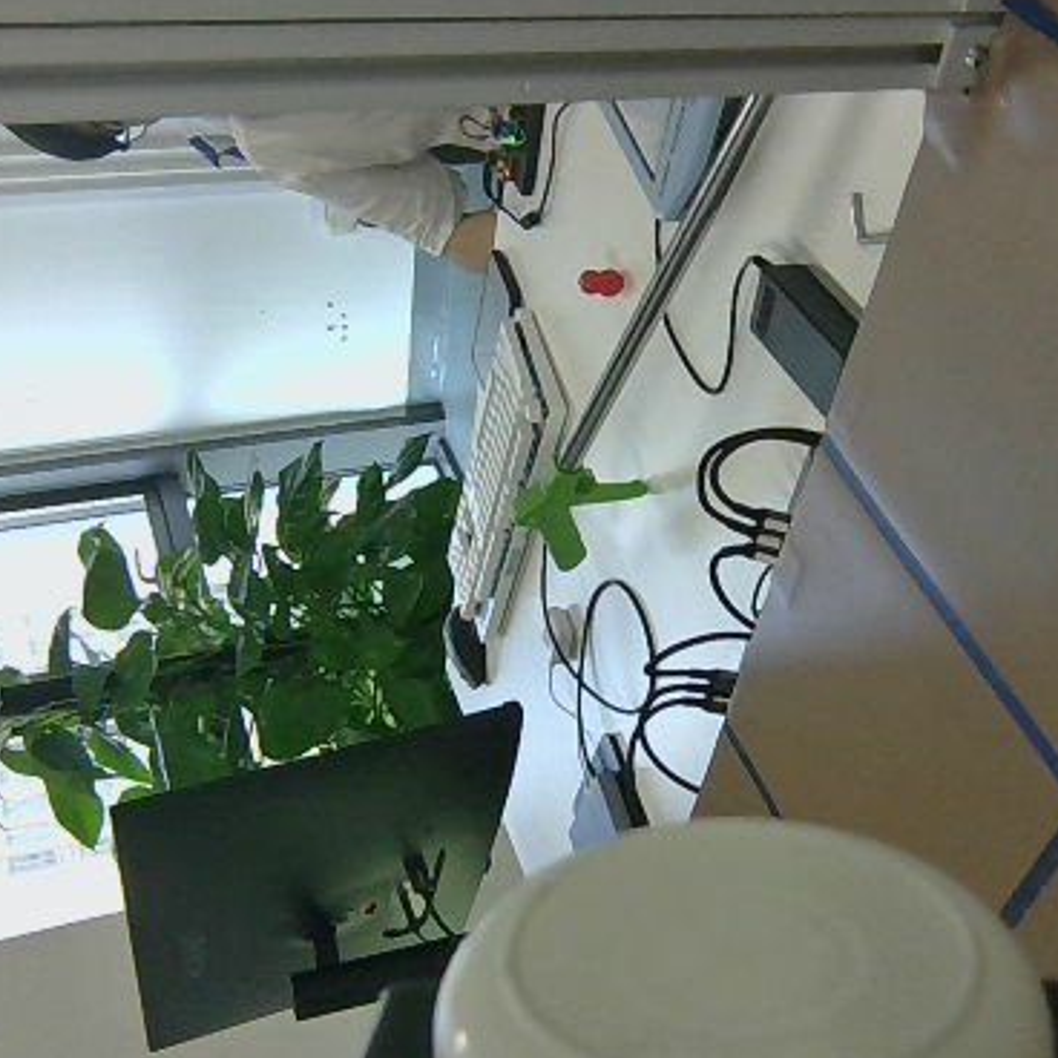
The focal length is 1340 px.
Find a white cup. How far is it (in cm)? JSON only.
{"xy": [723, 1036], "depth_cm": 11.5}
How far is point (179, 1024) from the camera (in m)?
1.244
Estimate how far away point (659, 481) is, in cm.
107.1
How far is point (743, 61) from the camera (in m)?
0.483
